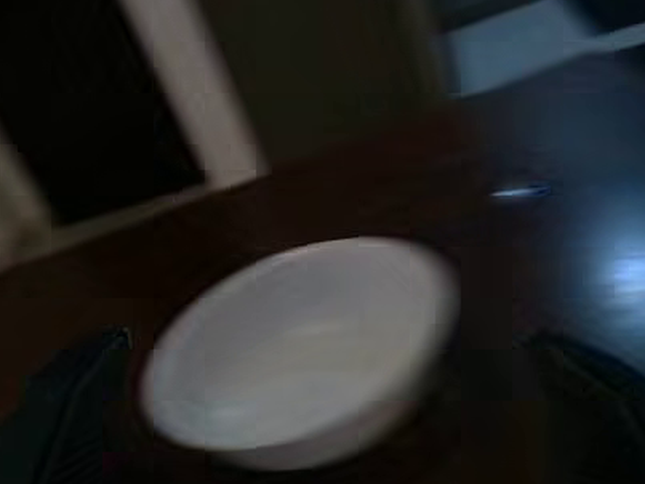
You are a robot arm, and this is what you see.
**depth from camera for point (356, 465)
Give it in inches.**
10.7in

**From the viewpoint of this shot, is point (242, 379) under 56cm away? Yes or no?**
Yes

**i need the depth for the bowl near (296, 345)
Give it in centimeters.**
33.9cm

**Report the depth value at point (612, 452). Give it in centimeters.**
8.5cm

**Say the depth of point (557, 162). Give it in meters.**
0.433m

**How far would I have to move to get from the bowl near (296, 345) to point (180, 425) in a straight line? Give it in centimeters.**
7.7cm

